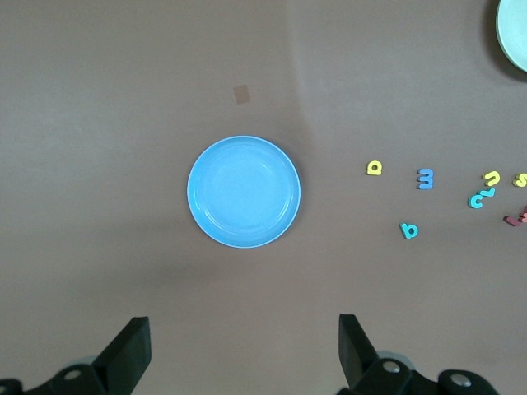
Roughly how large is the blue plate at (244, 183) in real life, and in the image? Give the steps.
Real size: about 19.7 cm
Opposite edges: (187, 192), (300, 192)
Size in the image = 300 - 187 = 113 px
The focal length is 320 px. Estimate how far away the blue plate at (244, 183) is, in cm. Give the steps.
Depth = focal length * real size / size in the image = 320 * 19.7 / 113 = 55.8 cm
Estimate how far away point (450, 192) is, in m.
0.580
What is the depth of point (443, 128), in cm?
56.2
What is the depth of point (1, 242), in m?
0.596
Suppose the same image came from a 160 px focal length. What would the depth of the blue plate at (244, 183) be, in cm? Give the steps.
Depth = focal length * real size / size in the image = 160 * 19.7 / 113 = 27.9 cm
